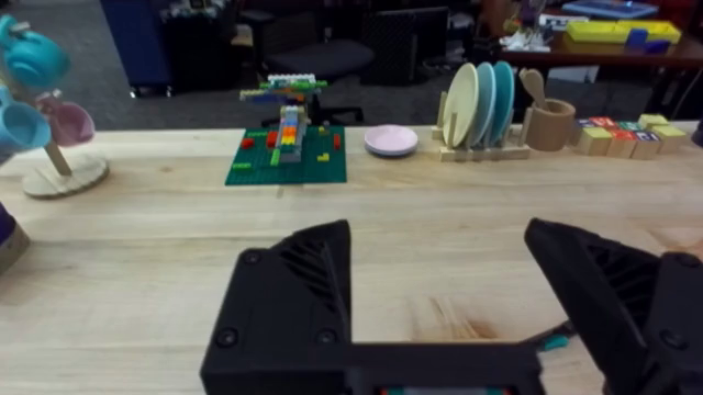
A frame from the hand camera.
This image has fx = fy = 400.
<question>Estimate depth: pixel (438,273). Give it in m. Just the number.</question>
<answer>0.40</answer>
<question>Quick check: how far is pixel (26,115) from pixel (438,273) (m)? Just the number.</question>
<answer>0.47</answer>
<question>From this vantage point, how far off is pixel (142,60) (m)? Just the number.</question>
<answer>2.96</answer>
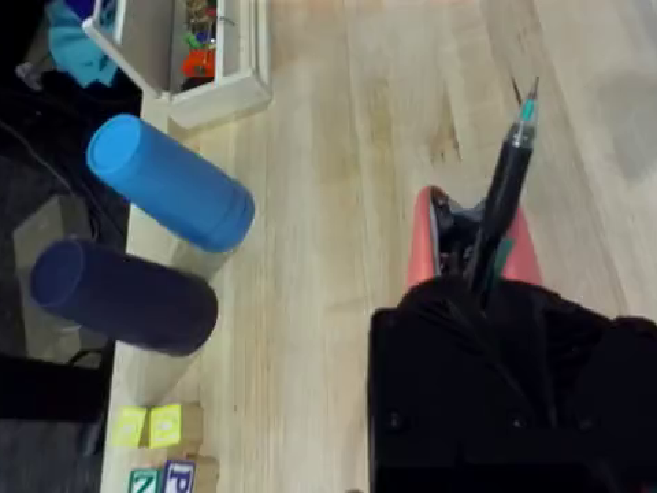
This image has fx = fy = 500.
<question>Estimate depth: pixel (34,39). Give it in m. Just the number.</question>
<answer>1.90</answer>
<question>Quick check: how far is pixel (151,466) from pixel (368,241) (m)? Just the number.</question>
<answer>0.27</answer>
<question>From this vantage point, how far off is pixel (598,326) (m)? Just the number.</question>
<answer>0.15</answer>
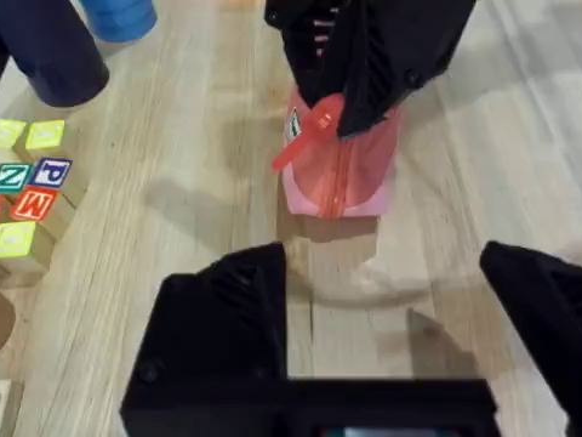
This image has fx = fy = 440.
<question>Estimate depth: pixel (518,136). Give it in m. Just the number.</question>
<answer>0.41</answer>
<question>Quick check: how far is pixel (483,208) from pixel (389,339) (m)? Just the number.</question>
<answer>0.14</answer>
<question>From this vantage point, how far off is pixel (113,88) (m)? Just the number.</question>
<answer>0.45</answer>
